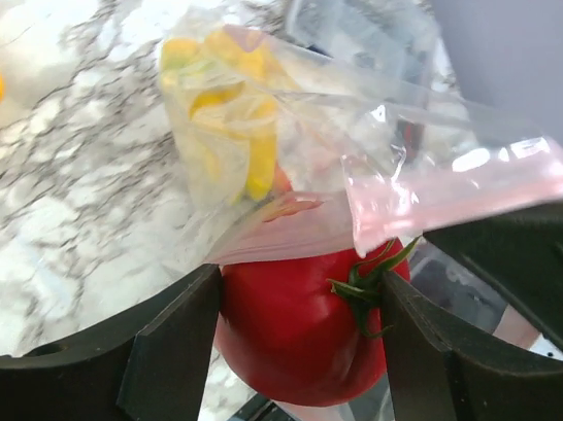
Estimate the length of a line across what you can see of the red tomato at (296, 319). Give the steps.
Physical size ≈ 5.1 cm
Opposite edges: (289, 261), (307, 404)
Apparent size = √((307 − 289)² + (404 − 261)²) = 144 px
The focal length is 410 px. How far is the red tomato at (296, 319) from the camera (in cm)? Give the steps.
Distance from the camera = focal length × physical size / apparent size = 410 × 5.1 / 144 = 14.5 cm
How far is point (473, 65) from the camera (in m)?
0.620
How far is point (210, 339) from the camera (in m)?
0.136
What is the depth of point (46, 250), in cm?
32.7
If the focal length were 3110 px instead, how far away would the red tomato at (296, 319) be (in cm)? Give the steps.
Distance from the camera = focal length × physical size / apparent size = 3110 × 5.1 / 144 = 110.1 cm
